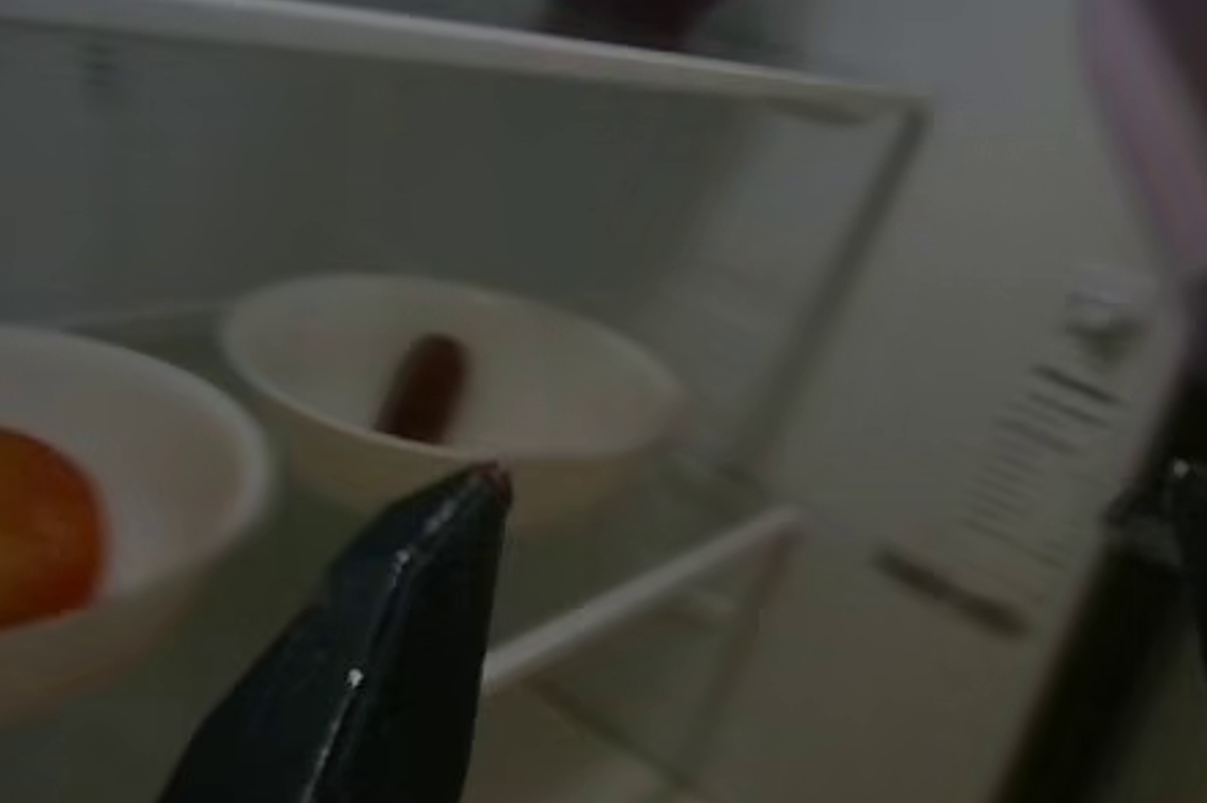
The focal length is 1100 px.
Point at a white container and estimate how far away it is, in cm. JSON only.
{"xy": [531, 397], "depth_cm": 45.2}
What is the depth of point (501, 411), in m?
0.448
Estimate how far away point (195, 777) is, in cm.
6.6
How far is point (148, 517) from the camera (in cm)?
30.5
